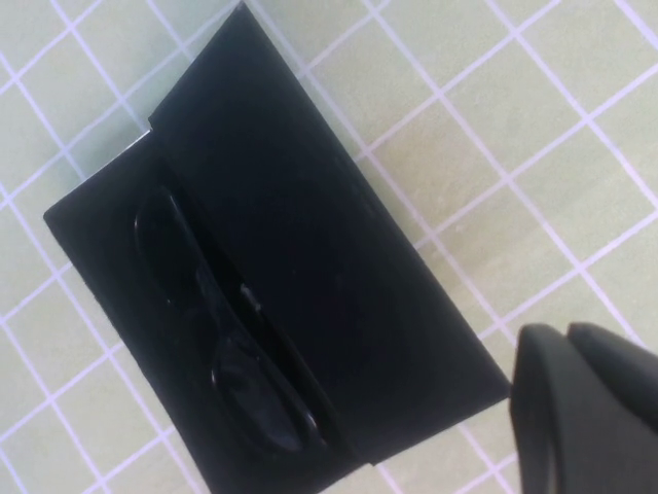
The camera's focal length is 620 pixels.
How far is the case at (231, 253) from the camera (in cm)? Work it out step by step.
Actual size ≈ 16.6 cm
Opposite edges: (147, 133), (377, 462)
Size in pixels = √((377 − 147)² + (462 − 133)²) = 401 px
Depth = focal length × actual size ÷ size in pixels = 620 × 16.6 ÷ 401 = 25.7 cm
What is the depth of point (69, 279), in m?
0.309
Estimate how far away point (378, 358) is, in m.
0.234
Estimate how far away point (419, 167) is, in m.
0.278
